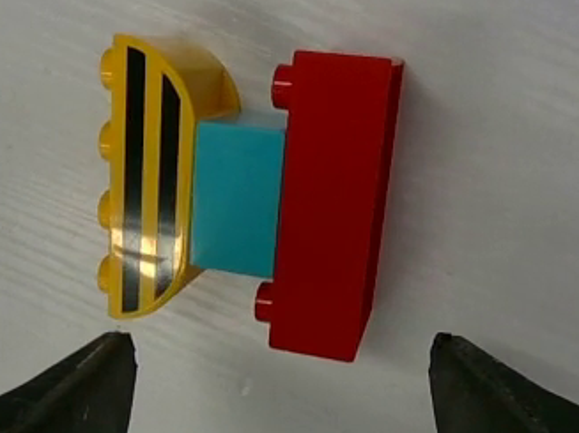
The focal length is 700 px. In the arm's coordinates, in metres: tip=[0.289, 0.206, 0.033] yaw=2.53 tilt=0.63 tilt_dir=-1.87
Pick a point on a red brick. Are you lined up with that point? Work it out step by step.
Red brick: at (335, 205)
Where the gripper would land if lowered vertically: (280, 346)
Offset right in the picture ~ 0.012 m
Offset up in the picture ~ 0.032 m
Picture right, in the arm's axes = (cos(yaw), sin(yaw)) = (cos(2.53), sin(2.53)) = (-0.819, 0.574)
Picture up, in the arm's axes = (-sin(yaw), cos(yaw)) = (-0.574, -0.819)
Move = offset right * picture right + offset up * picture up = 0.012 * (-0.819, 0.574) + 0.032 * (-0.574, -0.819) = (-0.028, -0.019) m
Target = tip + move = (0.289, 0.206) + (-0.028, -0.019) = (0.261, 0.187) m
Distance to move = sqrt((-0.028)**2 + (-0.019)**2) = 0.034 m
Lined up (within 0.02 m)? 0.034 >= 0.02, so no
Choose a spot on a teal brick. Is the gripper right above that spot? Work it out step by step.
Teal brick: at (238, 198)
Where the gripper would land if lowered vertically: (280, 346)
Offset right in the picture ~ -0.008 m
Offset up in the picture ~ 0.032 m
Picture right, in the arm's axes = (cos(yaw), sin(yaw)) = (cos(2.53), sin(2.53)) = (-0.819, 0.574)
Picture up, in the arm's axes = (-sin(yaw), cos(yaw)) = (-0.574, -0.819)
Move = offset right * picture right + offset up * picture up = -0.008 * (-0.819, 0.574) + 0.032 * (-0.574, -0.819) = (-0.012, -0.031) m
Target = tip + move = (0.289, 0.206) + (-0.012, -0.031) = (0.277, 0.175) m
Distance to move = sqrt((-0.012)**2 + (-0.031)**2) = 0.033 m
Lined up (within 0.02 m)? 0.033 >= 0.02, so no
